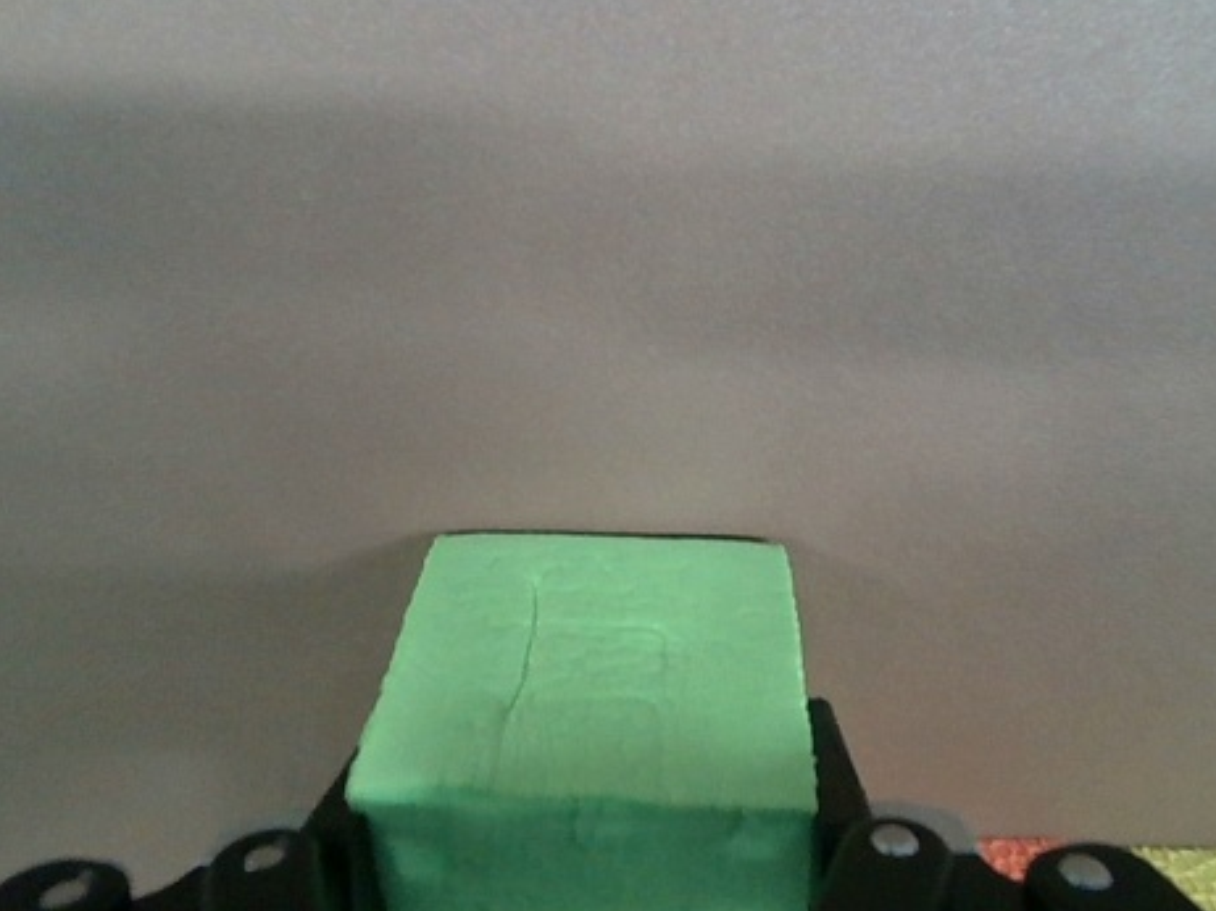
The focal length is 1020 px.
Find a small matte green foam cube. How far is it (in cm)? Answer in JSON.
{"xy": [582, 780], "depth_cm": 11.9}
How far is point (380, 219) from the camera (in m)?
0.162
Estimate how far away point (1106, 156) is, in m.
0.161
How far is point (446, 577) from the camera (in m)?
0.157
